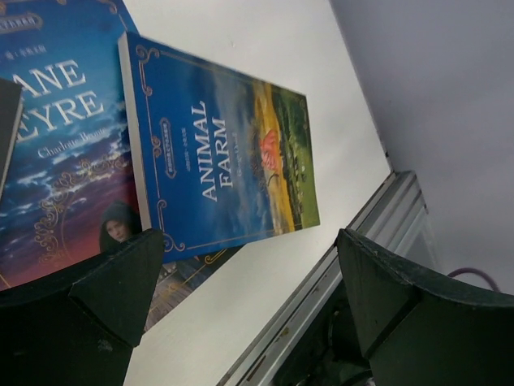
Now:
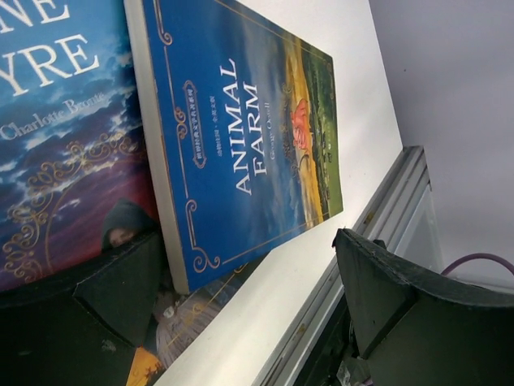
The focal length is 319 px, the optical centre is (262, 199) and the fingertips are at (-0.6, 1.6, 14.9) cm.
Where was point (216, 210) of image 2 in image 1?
[183, 209]
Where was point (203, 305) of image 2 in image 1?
[177, 286]
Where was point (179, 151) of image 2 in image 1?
[154, 166]
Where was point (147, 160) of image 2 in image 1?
[133, 172]
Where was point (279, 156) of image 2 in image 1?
[246, 174]
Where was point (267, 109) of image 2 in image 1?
[235, 137]
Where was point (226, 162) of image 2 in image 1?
[194, 176]
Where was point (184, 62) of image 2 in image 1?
[162, 105]
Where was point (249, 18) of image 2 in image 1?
[220, 71]
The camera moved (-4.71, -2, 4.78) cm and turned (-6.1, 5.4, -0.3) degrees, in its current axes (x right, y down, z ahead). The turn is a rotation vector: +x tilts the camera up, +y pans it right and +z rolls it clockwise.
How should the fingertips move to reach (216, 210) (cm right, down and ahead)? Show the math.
In image 1: (183, 209)
Lens distortion: small
Corrected for the turn = (183, 209) rotated by (6.1, -5.4, 0.3) degrees = (150, 174)
Shift in x = 150 - 216 = -66 px
Pixels from centre = 150 - 262 = -112 px
Depth = (focal length * move right - pixels from centre * move ahead) / shift = (319 * (-4.71) - (-112) * 4.78) / (-66) = (-1502.49 - (-535.36)) / (-66) = -967.13 / (-66) = 14.7 cm
Right of the camera = (x - centre x) * depth / focal length = (216 - 262) * 14.7 / 319 = -2.1 cm
Down from the camera = (y - centre y) * depth / focal length = (210 - 199) * 14.7 / 319 = 0.5 cm
Offset = (right, down, depth) - fingertips = (-2.1, 0.5, 14.7) - (-0.6, 1.6, 14.9) = (-1.5, -1.1, -0.2) cm
If I closed now, would that point be between the fingertips? maybe
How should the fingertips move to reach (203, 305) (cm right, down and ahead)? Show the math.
In image 1: (177, 286)
Lens distortion: small
Corrected for the turn = (177, 286) rotated by (6.1, -5.4, 0.3) degrees = (146, 252)
Shift in x = 146 - 203 = -57 px
Pixels from centre = 146 - 262 = -116 px
Depth = (focal length * move right - pixels from centre * move ahead) / shift = (319 * (-4.71) - (-116) * 4.78) / (-57) = (-1502.49 - (-554.48)) / (-57) = -948.01 / (-57) = 16.6 cm
Right of the camera = (x - centre x) * depth / focal length = (203 - 262) * 16.6 / 319 = -3.1 cm
Down from the camera = (y - centre y) * depth / focal length = (305 - 199) * 16.6 / 319 = 5.5 cm
Offset = (right, down, depth) - fingertips = (-3.1, 5.5, 16.6) - (-0.6, 1.6, 14.9) = (-2.5, 3.9, 1.7) cm
If I closed now, would that point be between the fingertips? no
